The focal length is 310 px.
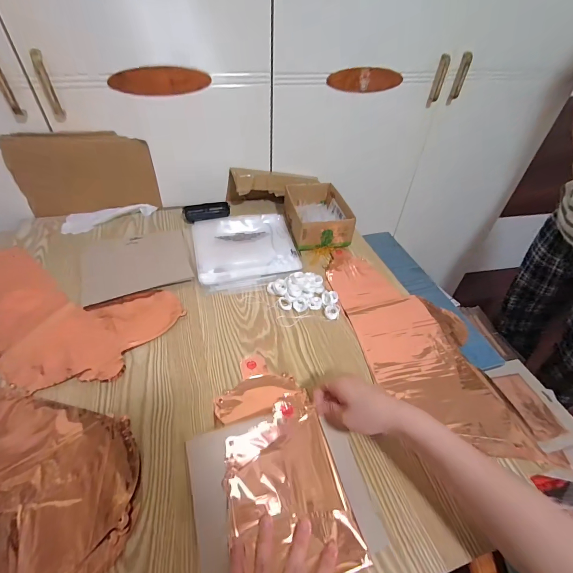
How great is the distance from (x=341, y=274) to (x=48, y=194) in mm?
691

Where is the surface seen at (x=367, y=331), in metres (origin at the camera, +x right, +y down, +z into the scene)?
(0.139, 0.076, 0.531)

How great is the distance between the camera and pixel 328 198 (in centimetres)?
80.4

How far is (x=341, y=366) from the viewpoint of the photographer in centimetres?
48.4

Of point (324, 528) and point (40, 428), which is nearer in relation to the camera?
point (324, 528)

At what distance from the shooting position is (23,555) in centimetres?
31.0

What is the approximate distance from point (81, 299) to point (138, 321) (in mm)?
125

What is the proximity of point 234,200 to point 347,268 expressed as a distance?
37.2 cm

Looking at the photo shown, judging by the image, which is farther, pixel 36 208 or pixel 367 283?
pixel 36 208

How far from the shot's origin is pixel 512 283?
1099 mm

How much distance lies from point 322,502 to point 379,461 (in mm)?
91

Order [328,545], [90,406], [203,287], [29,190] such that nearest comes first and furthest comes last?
[328,545], [90,406], [203,287], [29,190]

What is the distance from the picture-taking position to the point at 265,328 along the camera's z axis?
21.03 inches

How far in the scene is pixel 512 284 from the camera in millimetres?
1098

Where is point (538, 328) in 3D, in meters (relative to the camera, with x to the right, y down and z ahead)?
(0.858, 0.143, 1.057)

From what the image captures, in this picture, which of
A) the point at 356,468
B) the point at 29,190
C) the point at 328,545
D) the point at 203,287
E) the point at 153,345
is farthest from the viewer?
the point at 29,190

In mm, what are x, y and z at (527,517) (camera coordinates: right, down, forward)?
(214, 205, 276)

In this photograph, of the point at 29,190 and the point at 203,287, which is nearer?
the point at 203,287

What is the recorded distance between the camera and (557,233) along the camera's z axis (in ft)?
2.85

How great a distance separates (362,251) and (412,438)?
1.480ft

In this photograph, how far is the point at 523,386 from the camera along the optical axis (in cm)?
68.7

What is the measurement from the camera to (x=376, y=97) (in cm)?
89.9

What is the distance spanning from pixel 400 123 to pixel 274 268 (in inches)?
25.01
